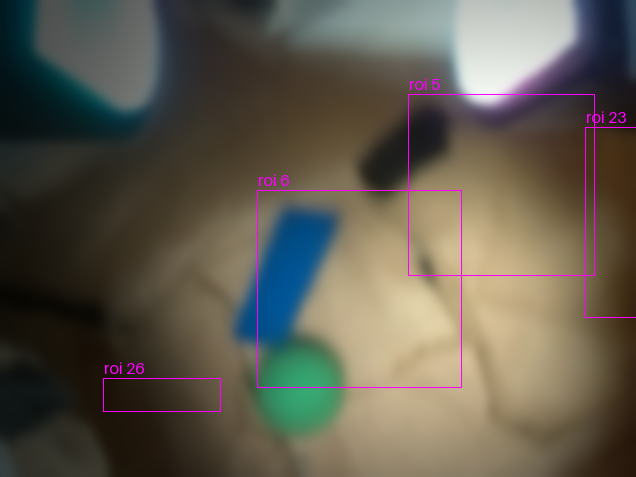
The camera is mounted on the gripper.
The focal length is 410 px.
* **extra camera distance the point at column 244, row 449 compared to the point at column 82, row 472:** 4 in
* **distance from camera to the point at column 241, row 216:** 9 in
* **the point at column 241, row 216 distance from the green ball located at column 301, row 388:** 4 in
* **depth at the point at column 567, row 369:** 7 in
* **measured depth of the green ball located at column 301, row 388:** 7 in
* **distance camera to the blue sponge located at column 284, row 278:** 8 in
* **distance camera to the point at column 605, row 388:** 7 in
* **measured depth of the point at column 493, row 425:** 7 in
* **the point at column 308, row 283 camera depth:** 8 in
